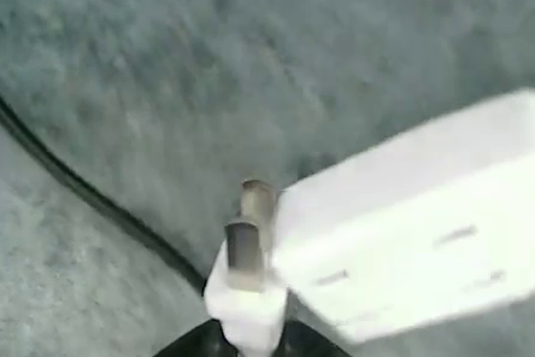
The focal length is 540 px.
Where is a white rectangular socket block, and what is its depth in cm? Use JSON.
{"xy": [464, 215], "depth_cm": 8.4}
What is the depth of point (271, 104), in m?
0.102
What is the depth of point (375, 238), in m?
0.090
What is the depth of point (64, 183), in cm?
12.7
